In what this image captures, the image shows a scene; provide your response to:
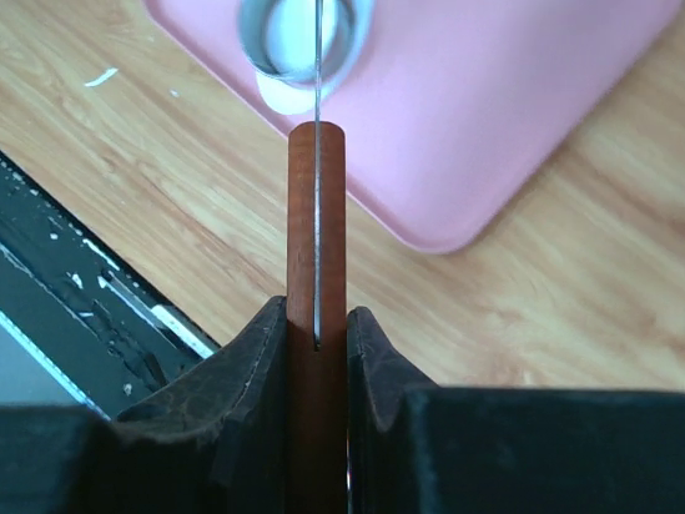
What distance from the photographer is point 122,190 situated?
1.409 ft

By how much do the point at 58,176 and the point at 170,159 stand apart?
0.115m

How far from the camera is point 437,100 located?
13.33 inches

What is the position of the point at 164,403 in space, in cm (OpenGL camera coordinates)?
(-2.7, -2.2, -8.2)

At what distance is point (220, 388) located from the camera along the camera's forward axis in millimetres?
89

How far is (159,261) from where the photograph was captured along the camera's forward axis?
426mm

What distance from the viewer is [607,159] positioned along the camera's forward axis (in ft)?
1.027

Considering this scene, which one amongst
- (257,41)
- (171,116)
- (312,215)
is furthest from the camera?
(171,116)

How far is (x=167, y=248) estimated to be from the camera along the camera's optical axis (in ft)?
1.385

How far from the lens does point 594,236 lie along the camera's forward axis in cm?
32.0

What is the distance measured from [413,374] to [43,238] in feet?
1.509

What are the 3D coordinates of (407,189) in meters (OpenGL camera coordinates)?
(0.043, 0.045, -0.352)

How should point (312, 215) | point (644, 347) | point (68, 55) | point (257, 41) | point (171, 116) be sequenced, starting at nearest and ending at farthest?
1. point (312, 215)
2. point (644, 347)
3. point (257, 41)
4. point (171, 116)
5. point (68, 55)

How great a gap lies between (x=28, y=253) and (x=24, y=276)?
0.020m

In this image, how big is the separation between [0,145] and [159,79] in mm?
177

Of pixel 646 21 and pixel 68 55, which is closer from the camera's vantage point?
pixel 646 21

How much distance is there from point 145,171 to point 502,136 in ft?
0.886

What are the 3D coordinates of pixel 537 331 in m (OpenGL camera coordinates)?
(0.123, -0.047, -0.338)

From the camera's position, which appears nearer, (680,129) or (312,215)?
(312,215)

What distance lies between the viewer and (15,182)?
467mm

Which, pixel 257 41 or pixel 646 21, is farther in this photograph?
pixel 257 41

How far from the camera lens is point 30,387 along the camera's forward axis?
48.6cm

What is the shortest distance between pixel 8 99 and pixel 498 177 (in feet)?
1.367
